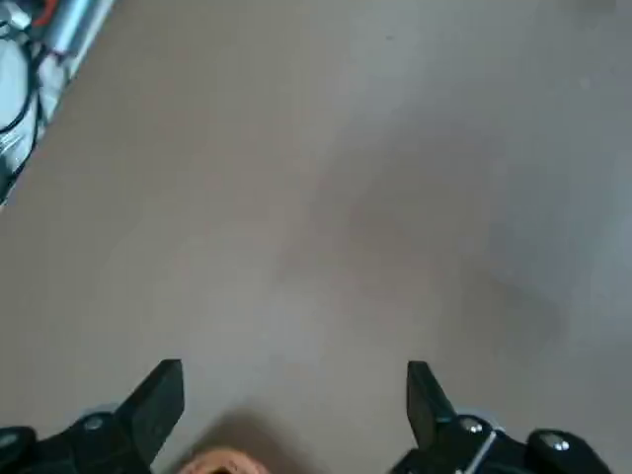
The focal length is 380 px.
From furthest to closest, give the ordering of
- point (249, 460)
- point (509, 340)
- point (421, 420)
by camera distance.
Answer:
point (509, 340) → point (249, 460) → point (421, 420)

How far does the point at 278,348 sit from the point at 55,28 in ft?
1.398

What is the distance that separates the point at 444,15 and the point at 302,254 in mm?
315

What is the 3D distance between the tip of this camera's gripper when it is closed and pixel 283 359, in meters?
0.282

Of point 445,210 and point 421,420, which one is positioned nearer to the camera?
point 421,420

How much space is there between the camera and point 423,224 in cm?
42.7

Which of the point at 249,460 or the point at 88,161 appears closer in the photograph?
the point at 249,460

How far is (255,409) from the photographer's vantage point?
42.4 cm

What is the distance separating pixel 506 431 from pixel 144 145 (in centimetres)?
51.6

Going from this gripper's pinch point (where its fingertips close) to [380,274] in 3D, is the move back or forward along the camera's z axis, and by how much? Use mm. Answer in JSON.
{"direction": "forward", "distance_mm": 271}

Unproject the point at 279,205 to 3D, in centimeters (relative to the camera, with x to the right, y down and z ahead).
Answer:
(-4.2, -4.1, 42.8)

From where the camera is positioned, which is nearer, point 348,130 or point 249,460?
point 249,460

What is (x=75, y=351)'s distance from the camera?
0.427 meters

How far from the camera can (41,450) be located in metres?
0.095

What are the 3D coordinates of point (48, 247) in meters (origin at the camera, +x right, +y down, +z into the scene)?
(-0.304, 0.006, 0.429)

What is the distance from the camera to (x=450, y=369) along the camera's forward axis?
0.424 meters

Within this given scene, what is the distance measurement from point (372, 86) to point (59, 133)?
35.9cm

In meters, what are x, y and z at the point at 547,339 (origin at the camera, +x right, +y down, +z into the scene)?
(0.257, 0.108, 0.424)

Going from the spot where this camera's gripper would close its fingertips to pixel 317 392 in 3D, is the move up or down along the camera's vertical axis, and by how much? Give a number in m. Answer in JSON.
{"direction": "down", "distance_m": 0.116}

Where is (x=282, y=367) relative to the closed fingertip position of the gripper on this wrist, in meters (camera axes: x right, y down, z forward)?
(-0.030, 0.089, 0.269)

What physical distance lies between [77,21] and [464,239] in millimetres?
495

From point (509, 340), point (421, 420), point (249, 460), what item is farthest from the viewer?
point (509, 340)

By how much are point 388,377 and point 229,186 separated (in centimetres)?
27.7

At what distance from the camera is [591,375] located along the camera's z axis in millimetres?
423

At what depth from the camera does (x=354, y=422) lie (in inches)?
16.68

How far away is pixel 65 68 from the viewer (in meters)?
0.428

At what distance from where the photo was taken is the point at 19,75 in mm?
404
